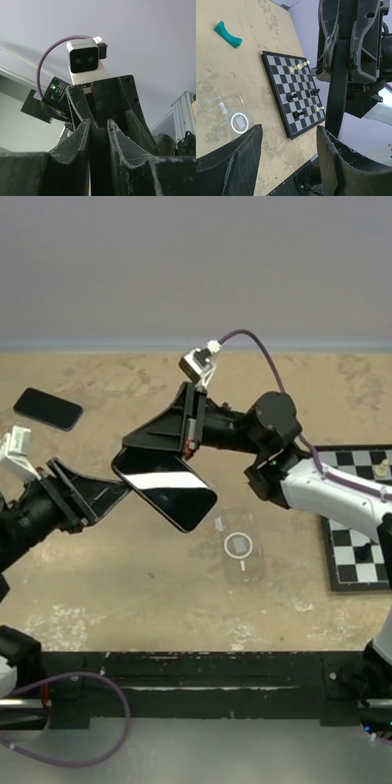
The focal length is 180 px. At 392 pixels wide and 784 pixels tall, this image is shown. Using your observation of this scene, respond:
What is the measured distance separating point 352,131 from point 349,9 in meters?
0.733

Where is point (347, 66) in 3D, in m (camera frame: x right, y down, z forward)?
(0.041, -0.024, 0.133)

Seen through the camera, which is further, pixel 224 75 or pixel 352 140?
pixel 352 140

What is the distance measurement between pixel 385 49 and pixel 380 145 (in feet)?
2.108

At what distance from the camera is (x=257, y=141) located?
12.6 cm

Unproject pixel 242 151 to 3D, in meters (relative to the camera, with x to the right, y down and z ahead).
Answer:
(-0.027, 0.028, 0.092)

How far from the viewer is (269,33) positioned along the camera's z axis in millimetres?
713

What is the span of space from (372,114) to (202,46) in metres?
0.426

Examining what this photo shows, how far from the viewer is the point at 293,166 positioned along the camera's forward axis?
57.6cm

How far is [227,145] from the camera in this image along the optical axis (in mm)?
99

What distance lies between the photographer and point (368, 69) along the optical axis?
0.182m

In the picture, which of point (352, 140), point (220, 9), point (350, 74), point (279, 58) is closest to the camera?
point (350, 74)

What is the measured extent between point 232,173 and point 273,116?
498mm

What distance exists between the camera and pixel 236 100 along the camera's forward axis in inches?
18.56

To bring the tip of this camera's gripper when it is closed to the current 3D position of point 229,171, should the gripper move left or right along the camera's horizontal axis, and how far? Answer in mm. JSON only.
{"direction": "left", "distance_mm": 24}

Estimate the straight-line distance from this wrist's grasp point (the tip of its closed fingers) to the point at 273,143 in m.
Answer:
0.409

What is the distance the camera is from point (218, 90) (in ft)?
1.442

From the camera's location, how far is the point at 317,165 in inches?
24.64

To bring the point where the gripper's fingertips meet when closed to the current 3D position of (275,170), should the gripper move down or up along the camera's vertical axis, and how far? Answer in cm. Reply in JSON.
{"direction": "down", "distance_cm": 18.5}

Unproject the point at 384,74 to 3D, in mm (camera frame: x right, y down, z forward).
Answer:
(146, -37, 278)

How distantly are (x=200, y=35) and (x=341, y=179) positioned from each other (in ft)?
1.620

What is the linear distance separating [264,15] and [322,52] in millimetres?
599

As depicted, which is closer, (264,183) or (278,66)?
(264,183)

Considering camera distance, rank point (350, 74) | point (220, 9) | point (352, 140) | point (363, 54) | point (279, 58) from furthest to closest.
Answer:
point (352, 140), point (279, 58), point (220, 9), point (363, 54), point (350, 74)

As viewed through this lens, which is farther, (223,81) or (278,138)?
(278,138)

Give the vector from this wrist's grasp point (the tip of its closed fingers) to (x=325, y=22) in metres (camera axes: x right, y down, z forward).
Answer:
(0.037, -0.105, 0.034)

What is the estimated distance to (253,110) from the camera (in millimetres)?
514
